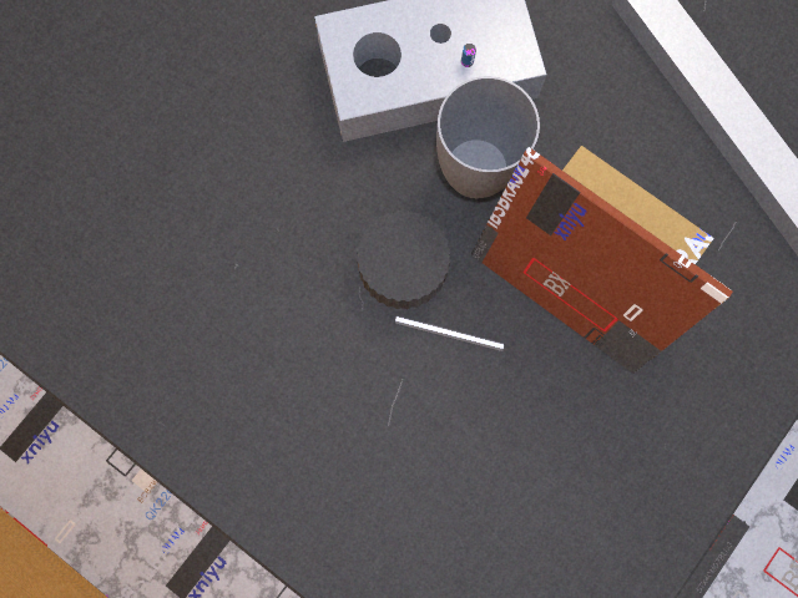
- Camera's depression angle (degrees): 78°
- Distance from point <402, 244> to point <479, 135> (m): 0.090 meters
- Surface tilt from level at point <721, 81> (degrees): 0°
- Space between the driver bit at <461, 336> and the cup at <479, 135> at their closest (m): 0.081 meters
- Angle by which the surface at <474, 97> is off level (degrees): 87°
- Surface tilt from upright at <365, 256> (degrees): 90°
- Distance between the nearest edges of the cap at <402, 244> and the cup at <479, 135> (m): 0.024 meters
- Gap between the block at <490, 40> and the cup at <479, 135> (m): 0.012 meters
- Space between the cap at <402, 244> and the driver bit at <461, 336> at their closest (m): 0.004 meters
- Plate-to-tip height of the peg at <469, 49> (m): 0.015 meters
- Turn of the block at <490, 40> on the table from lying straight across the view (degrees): 14°
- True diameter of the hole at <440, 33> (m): 0.013 meters
